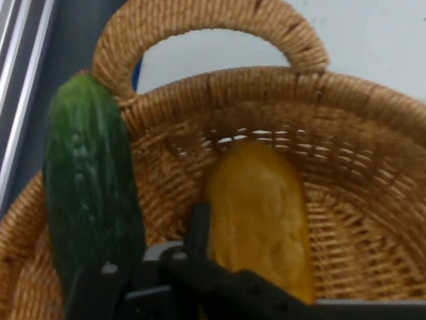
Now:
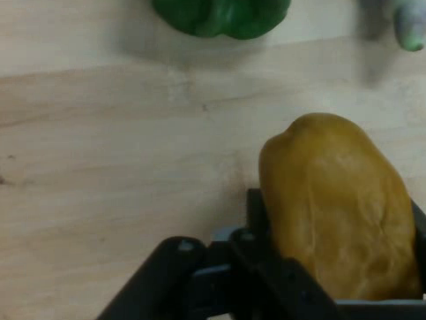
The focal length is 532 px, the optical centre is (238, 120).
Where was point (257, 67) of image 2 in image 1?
out of view
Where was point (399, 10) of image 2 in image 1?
out of view
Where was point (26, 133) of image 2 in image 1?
out of view
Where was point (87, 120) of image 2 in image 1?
out of view
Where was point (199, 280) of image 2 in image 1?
moved
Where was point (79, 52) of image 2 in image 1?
out of view
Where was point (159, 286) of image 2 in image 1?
on the gripper
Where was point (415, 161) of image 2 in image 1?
out of view
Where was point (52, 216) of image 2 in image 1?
out of view
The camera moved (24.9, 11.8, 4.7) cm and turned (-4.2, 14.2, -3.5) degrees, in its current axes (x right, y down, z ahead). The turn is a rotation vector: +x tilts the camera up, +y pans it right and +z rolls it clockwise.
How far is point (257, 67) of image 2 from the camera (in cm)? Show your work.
In image 1: out of view, so can't triangulate
Estimated depth ~ 25.3 cm
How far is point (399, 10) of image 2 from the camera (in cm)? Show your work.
In image 1: out of view, so can't triangulate
Estimated depth ~ 23.2 cm
